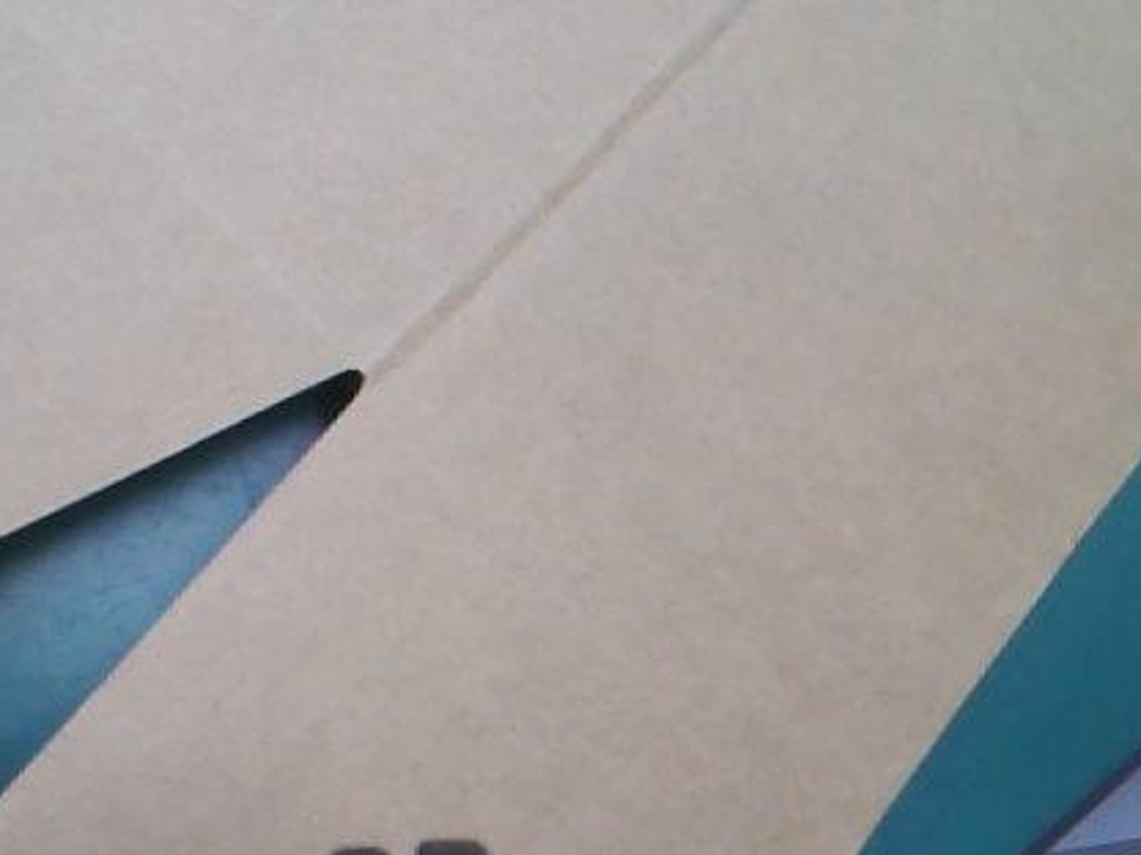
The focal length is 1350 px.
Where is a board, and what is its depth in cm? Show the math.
Pixel: (626, 549)
Endpoints: (431, 344), (906, 775)
Apparent size = sqrt((906 - 431)^2 + (775 - 344)^2) = 641 px
Real size ≈ 9.9 cm
Distance = focal length * real size / apparent size = 1350 * 9.9 / 641 = 20.9 cm
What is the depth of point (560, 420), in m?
0.207
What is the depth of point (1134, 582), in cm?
22.7
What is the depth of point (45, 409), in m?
0.191
